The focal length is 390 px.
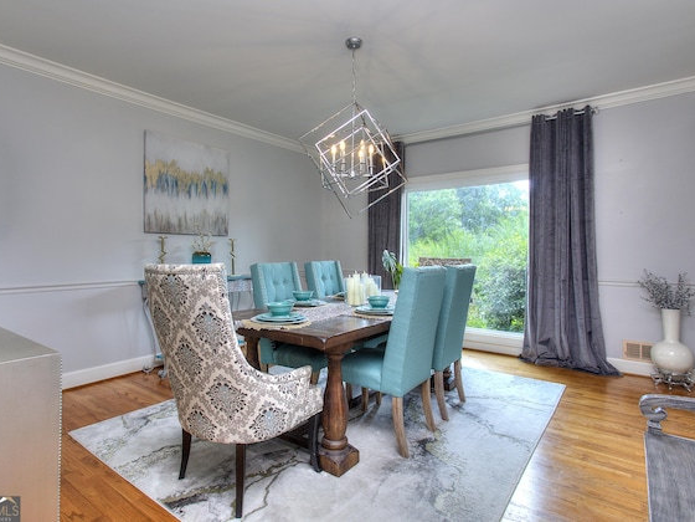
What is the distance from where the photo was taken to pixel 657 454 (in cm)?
117

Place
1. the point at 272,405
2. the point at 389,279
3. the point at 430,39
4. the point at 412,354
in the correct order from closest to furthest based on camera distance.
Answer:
the point at 272,405
the point at 412,354
the point at 430,39
the point at 389,279

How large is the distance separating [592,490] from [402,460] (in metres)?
0.91

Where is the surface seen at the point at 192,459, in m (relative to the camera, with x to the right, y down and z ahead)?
(-0.86, 1.10, 2.15)

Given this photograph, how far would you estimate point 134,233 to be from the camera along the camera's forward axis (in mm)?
3644

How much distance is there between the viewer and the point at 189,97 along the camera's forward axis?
3748 mm

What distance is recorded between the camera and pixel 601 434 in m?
2.49

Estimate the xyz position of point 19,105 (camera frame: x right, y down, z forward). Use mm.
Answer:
(-2531, -1200, 2952)

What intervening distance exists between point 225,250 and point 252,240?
440mm

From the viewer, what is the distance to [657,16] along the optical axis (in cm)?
252

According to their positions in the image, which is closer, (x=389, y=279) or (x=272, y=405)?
(x=272, y=405)

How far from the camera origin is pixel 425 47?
286cm

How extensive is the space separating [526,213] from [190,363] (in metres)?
3.90

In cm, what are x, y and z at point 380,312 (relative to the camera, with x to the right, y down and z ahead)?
(21, 33, 249)

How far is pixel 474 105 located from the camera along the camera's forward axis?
3981mm

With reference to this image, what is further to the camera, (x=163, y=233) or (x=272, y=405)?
(x=163, y=233)

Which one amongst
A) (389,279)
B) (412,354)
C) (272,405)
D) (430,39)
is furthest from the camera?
(389,279)

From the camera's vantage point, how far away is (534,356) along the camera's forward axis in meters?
4.10

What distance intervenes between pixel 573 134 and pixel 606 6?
1664mm

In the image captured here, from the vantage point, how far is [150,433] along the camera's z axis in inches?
95.9

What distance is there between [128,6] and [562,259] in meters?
4.14

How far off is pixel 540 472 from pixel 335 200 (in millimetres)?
4445

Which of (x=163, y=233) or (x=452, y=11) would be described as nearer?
(x=452, y=11)
